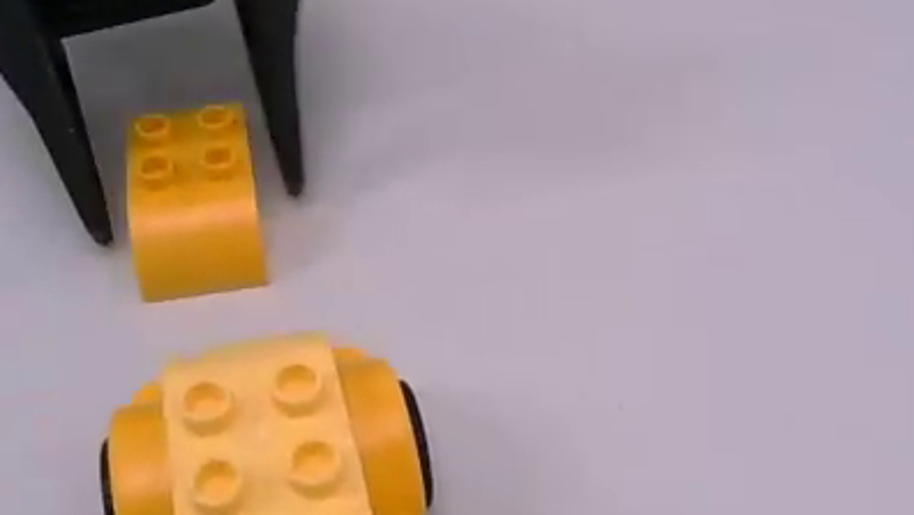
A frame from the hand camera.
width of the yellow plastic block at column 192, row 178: 0.030 m
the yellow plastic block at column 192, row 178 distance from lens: 0.223 m
